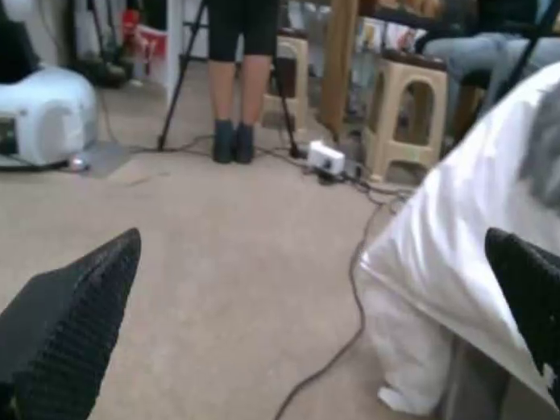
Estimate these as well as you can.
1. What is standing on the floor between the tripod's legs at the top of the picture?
A person wearing dark shorts and dark socks or shoes is standing there.
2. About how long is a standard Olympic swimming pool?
50 metres
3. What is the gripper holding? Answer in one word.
Nothing
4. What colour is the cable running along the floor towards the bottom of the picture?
Dark grey or black
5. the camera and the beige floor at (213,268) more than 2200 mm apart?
No.
